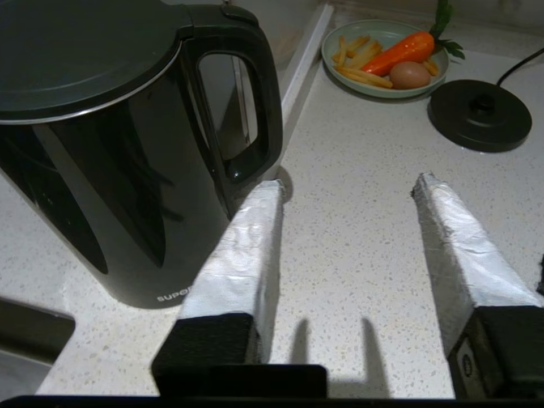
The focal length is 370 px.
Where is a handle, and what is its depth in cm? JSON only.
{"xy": [226, 33], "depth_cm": 22.9}
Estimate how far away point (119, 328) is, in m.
0.333
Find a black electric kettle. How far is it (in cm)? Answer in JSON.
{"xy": [82, 109], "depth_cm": 18.2}
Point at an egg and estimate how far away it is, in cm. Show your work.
Location: (409, 75)
Edge pixels: (390, 76), (429, 73)
Size in the image = √((429 - 390)² + (76 - 73)²) = 39 px
True size ≈ 5.5 cm
Distance from the camera = focal length × true size / size in the image = 370 × 5.5 / 39 = 52.2 cm
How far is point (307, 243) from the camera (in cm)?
39.5
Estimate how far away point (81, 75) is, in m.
0.188
